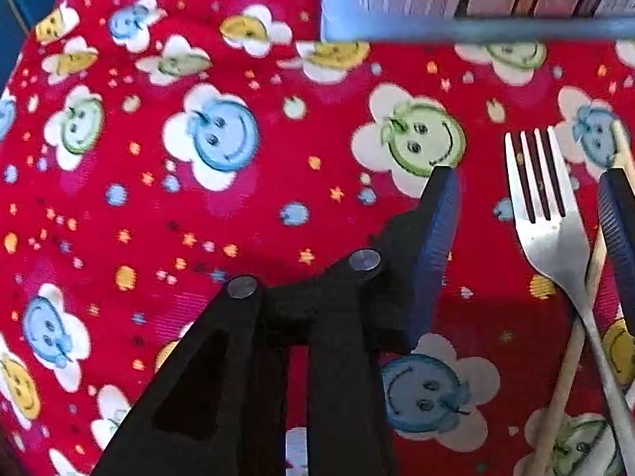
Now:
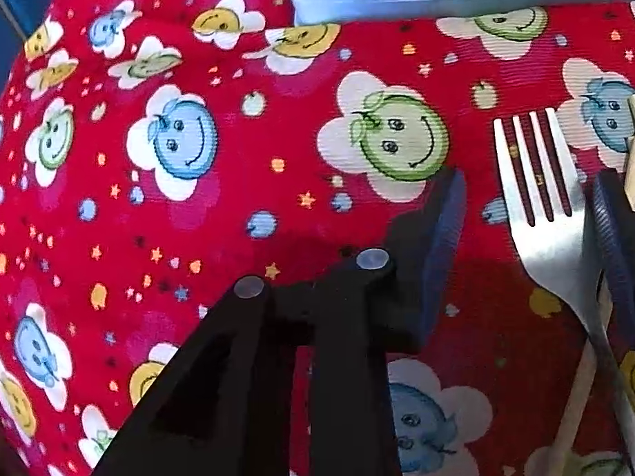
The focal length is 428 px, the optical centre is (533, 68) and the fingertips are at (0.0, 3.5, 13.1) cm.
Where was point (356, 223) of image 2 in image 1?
[379, 215]
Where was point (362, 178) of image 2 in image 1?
[386, 175]
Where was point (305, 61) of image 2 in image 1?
[340, 73]
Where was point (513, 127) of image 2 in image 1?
[519, 140]
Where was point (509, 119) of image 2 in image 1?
[517, 133]
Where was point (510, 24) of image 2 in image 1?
[516, 55]
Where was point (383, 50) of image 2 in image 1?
[409, 68]
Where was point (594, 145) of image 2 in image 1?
[582, 160]
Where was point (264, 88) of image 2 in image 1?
[303, 94]
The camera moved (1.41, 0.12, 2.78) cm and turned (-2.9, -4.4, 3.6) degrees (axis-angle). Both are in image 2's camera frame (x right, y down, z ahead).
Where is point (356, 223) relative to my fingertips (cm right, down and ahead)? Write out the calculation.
In image 1: (379, 215)
Lens distortion: too large to triangulate
Depth: about 10.6 cm
Right of the camera: about -4.9 cm
Down from the camera: about 4.3 cm
From the fingertips = (right, down, depth) - fingertips = (-4.9, 4.3, 10.6) - (0.0, 3.5, 13.1) = (-4.9, 0.8, -2.5) cm
Between the fingers? maybe
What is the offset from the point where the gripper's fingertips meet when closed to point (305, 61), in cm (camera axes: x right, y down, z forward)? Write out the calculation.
In image 1: (340, 73)
Lens distortion: too large to triangulate
Depth: about 12.4 cm
Right of the camera: about -7.3 cm
Down from the camera: about -0.2 cm
From the fingertips = (right, down, depth) - fingertips = (-7.3, -0.2, 12.4) - (0.0, 3.5, 13.1) = (-7.3, -3.7, -0.7) cm
Between the fingers? no
